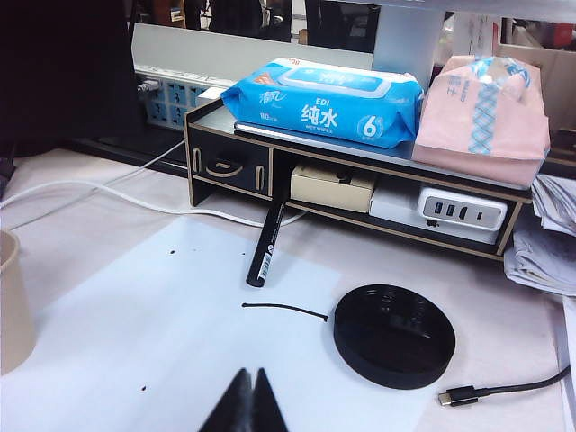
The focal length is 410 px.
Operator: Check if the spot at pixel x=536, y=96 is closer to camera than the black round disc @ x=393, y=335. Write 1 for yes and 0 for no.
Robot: 0
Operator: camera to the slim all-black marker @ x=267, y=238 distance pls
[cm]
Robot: 41.5 cm.
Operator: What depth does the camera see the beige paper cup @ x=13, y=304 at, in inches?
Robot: 11.2 in.
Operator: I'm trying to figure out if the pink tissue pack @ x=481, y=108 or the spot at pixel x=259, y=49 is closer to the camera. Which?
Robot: The pink tissue pack @ x=481, y=108.
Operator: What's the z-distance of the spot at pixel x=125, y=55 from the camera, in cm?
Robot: 51.0 cm.
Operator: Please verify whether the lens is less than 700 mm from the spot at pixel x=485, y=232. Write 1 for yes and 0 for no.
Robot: 1
